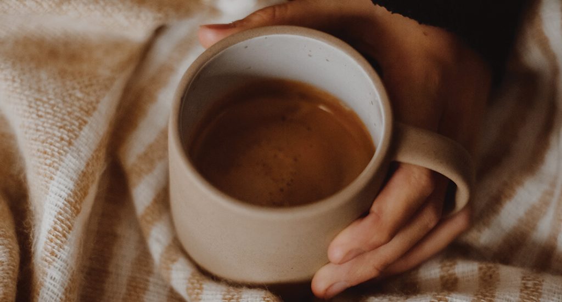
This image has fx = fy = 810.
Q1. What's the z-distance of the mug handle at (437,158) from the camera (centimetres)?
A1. 31.5

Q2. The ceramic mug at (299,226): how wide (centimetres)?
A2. 9.1

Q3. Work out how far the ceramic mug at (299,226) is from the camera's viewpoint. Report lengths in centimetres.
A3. 30.7

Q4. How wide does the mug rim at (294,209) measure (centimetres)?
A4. 8.5

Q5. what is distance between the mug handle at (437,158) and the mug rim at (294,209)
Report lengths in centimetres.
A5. 6.0

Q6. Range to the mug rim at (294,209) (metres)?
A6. 0.302

